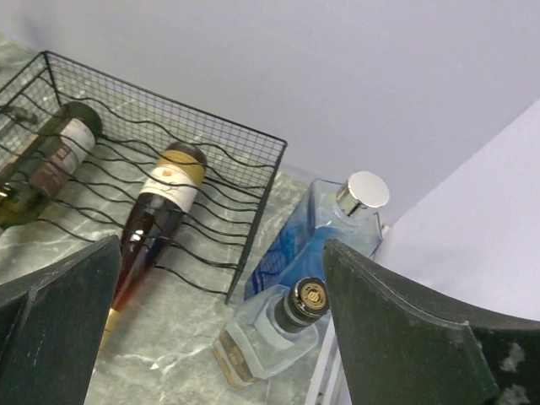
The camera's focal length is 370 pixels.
Is the blue bottle at (x=326, y=224) past the 28 cm mark from the gripper's fingertips when measured in a straight line?
A: No B: Yes

A

Is the black cap at (x=304, y=305) currently to the left of your hand?
A: Yes B: No

B

Taking the black cap at (x=304, y=305) as the starting point, is the blue bottle at (x=326, y=224) up or down in the frame?
A: up B: down

A

